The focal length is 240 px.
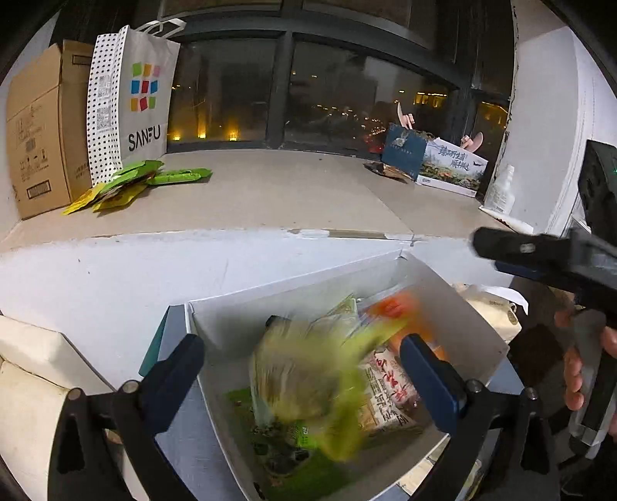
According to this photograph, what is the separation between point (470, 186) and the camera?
0.63m

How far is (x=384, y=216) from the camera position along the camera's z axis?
0.37m

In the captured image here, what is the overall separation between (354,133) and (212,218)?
660mm

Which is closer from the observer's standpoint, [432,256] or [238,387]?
[238,387]

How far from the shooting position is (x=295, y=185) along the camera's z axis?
1.410 feet

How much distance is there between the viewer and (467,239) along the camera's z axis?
36.4cm

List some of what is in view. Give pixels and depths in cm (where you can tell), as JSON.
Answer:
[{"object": "window ledge", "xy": [270, 193]}, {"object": "SANFU bag", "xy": [131, 96]}, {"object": "yellow-green chip bag", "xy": [309, 378], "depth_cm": 19.9}, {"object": "printed box", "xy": [447, 166], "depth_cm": 57.5}, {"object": "cardboard carton", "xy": [39, 131]}, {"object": "white box", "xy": [463, 308], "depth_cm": 23.6}]

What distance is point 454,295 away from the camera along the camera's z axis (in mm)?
247

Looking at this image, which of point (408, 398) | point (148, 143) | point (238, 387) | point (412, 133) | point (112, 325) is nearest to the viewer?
point (408, 398)

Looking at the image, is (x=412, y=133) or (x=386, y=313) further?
(x=412, y=133)

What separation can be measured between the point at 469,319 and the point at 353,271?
15.9cm

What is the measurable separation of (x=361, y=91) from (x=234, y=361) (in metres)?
0.84

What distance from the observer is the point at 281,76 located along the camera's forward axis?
55.3cm

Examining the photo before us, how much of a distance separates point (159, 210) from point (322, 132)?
0.62 metres

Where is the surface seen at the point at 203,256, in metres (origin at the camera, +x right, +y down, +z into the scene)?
(-0.131, -0.013, 0.289)

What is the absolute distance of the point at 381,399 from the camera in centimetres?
19.5

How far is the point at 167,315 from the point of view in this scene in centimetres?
33.3

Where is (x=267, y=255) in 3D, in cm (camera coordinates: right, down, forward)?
(-4.8, -1.4, 30.7)
